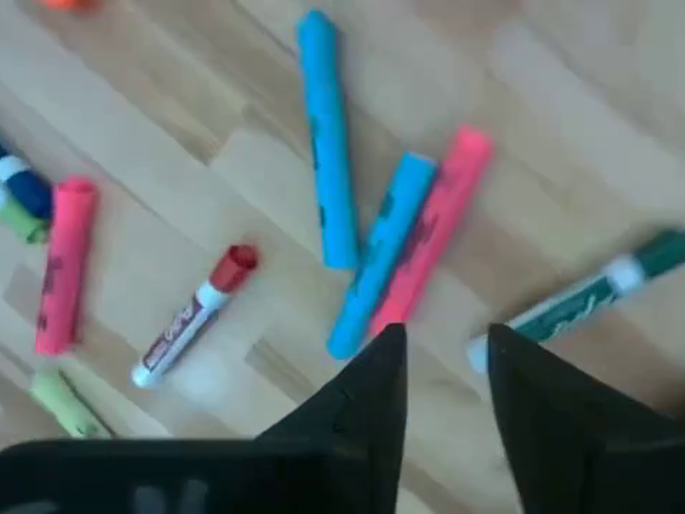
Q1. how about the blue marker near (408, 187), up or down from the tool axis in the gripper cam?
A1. Up.

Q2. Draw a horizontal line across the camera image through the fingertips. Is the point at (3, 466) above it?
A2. No.

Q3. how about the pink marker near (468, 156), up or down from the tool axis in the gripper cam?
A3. Up.

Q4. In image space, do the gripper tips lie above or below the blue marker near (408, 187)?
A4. Below.

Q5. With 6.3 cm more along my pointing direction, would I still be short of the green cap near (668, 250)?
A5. Yes.

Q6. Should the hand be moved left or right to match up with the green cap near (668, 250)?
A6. Right.

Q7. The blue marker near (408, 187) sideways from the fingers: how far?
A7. 0.8 cm to the left.

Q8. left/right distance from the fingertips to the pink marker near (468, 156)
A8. 1.9 cm to the right.

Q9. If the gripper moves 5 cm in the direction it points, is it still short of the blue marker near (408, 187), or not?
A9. Yes.

